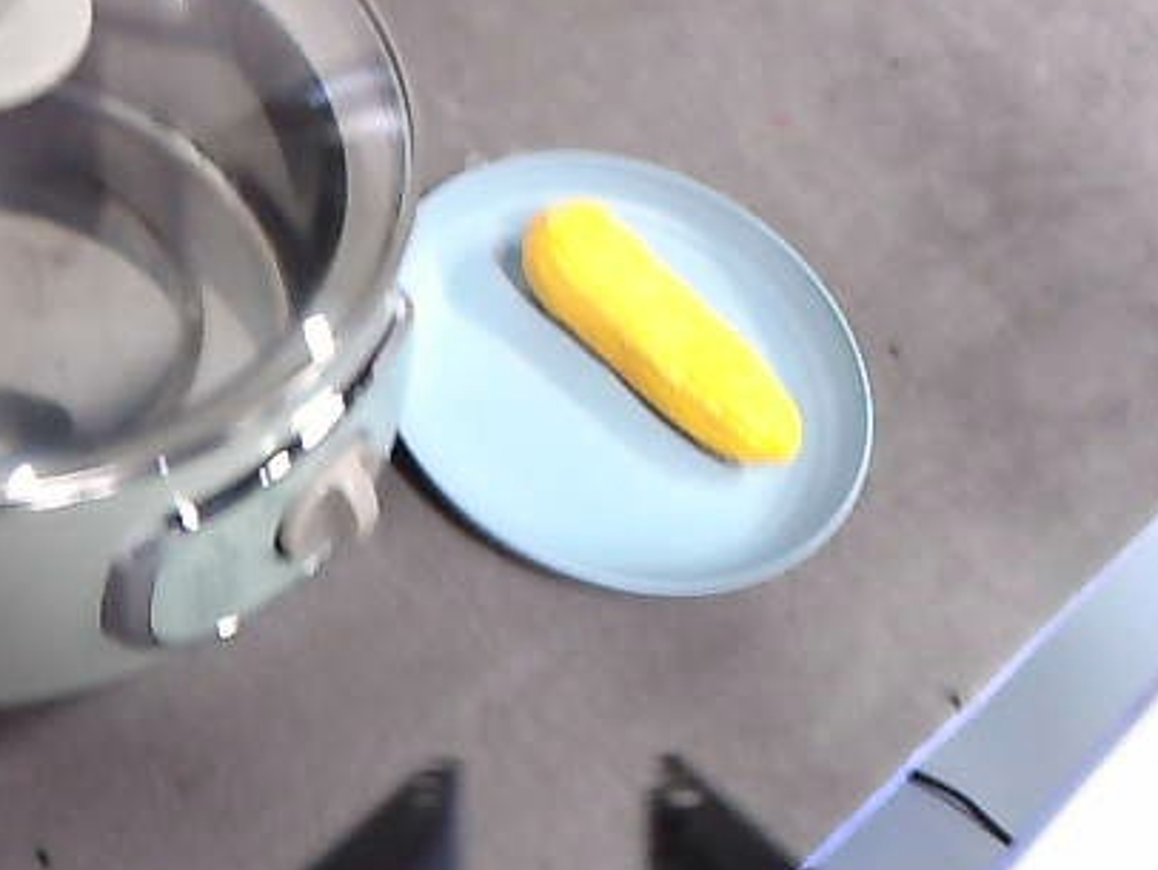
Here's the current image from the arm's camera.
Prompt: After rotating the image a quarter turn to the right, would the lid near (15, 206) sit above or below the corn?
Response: above

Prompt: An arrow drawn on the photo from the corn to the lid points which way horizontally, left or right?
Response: left

